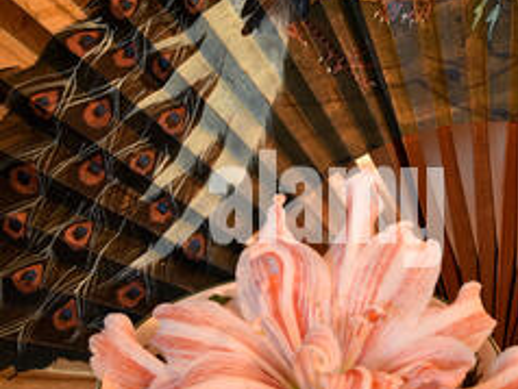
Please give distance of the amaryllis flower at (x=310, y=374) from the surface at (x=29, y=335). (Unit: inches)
6.6 in

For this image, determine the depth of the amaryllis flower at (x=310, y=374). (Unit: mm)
518 mm

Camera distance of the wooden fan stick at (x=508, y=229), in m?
0.683 m

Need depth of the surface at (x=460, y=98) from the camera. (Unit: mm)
689 mm

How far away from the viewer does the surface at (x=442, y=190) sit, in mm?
702 mm

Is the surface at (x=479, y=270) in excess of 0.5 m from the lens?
yes

